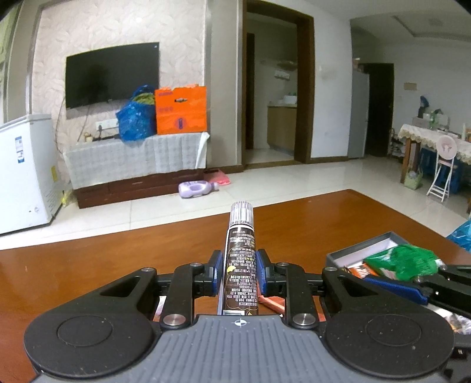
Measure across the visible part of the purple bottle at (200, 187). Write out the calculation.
True span ≈ 35.5 cm
Opposite edges: (178, 191), (218, 185)
Span in pixels = √((218 − 178)² + (191 − 185)²) = 40 px
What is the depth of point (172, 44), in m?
1.687
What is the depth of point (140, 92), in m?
1.620
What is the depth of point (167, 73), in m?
1.806
